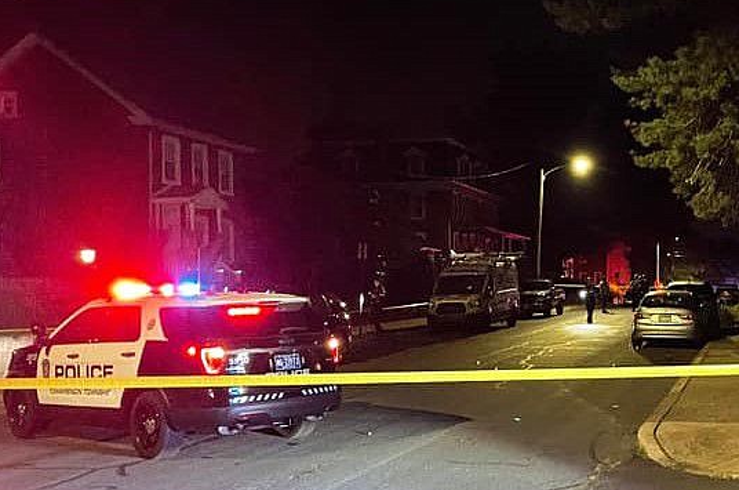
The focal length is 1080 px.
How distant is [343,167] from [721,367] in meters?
55.6

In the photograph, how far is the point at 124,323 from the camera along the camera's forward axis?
447 inches

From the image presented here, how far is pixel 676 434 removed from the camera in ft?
38.6

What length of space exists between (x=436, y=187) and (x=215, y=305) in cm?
5320

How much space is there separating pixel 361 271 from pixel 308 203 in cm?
329

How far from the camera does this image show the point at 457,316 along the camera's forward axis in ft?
110

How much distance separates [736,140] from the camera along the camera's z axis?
13.4 meters

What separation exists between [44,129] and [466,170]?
1372 inches

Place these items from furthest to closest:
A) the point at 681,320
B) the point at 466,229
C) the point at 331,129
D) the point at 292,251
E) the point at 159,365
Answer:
the point at 331,129 → the point at 466,229 → the point at 292,251 → the point at 681,320 → the point at 159,365

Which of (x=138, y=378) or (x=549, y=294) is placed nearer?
(x=138, y=378)

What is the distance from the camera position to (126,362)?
11194mm

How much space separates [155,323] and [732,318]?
99.9 ft

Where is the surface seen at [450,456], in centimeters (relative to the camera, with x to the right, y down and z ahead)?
(81, 212, 1091)

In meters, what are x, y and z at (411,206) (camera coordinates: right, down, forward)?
(2.51, -2.30, 64.56)

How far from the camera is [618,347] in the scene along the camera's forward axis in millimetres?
25692

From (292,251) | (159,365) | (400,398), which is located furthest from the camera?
(292,251)

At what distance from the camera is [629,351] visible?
24394mm

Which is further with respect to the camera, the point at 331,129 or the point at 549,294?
the point at 331,129

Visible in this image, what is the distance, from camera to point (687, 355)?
23052mm

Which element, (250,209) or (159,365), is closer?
(159,365)

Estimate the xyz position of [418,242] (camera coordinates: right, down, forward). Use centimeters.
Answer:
(272, -15, 6025)

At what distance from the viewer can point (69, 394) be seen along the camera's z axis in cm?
1173

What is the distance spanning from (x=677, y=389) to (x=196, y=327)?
7908 millimetres
